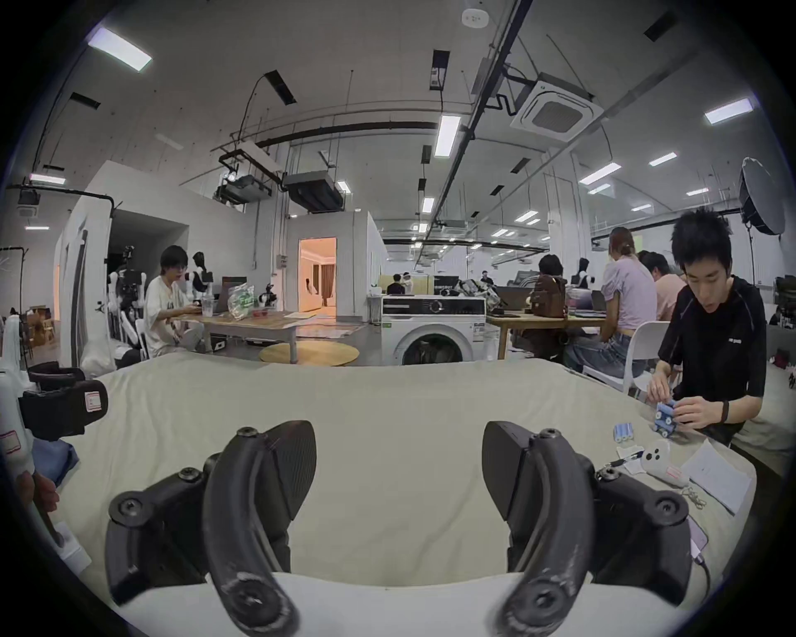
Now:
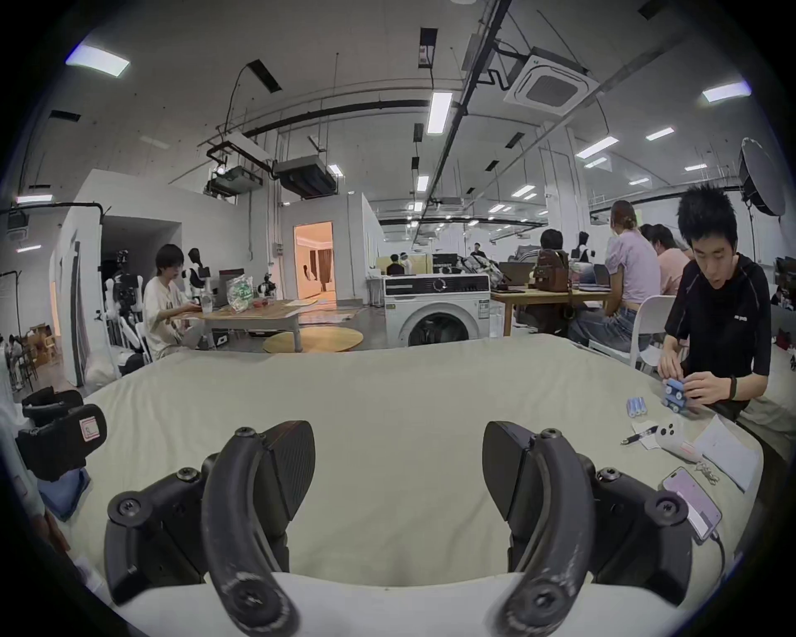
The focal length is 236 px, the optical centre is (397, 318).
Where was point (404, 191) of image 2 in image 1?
[410, 212]
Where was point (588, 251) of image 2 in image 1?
[588, 277]
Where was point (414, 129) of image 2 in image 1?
[422, 150]
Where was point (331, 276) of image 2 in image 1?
[332, 292]
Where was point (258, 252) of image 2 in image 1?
[261, 262]
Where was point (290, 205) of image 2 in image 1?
[297, 218]
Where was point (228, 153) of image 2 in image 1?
[240, 161]
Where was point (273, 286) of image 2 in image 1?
[274, 297]
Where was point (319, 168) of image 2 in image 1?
[327, 184]
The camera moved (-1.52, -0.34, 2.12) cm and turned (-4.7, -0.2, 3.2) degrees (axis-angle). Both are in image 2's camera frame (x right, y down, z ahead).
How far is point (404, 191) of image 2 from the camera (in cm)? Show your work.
In image 1: (410, 212)
Lens distortion: too large to triangulate
Depth by eye ≈ 722.8 cm
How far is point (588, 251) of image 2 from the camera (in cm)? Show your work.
In image 1: (588, 277)
Lens distortion: too large to triangulate
Depth by eye ≈ 297.9 cm
